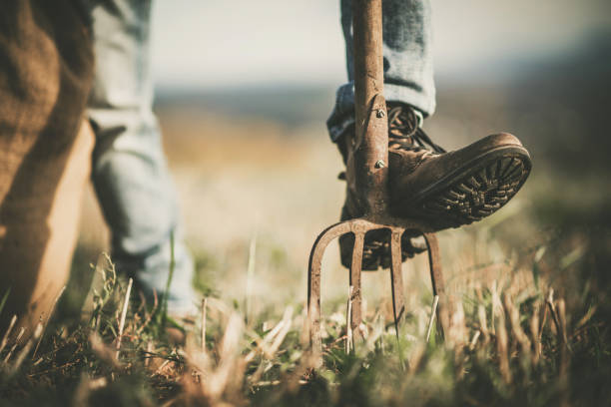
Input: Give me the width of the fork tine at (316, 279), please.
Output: roughly 1.6 cm
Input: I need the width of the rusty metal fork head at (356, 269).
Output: roughly 19.6 cm
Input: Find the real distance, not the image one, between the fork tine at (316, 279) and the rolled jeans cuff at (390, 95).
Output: roughly 29.0 cm
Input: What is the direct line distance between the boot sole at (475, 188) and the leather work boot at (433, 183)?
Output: roughly 5.3 cm
